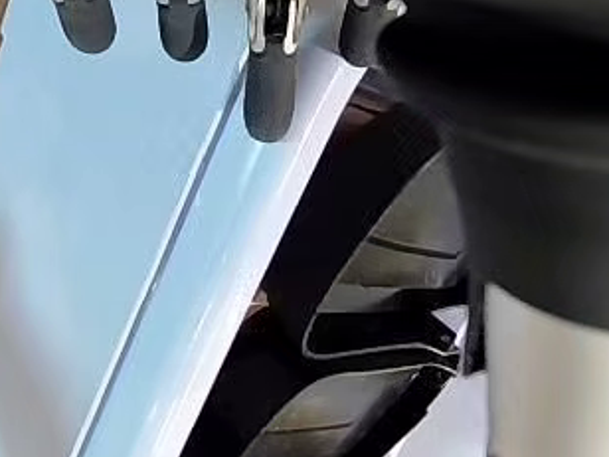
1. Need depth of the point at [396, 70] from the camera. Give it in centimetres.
7.2 cm
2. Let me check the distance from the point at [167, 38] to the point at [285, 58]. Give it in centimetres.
3.5 cm
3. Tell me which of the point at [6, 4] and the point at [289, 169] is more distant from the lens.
the point at [6, 4]
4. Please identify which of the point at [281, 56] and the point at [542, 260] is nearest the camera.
the point at [542, 260]
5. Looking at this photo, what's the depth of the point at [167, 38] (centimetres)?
15.9 cm
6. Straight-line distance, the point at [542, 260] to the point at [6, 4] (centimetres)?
41.5 cm
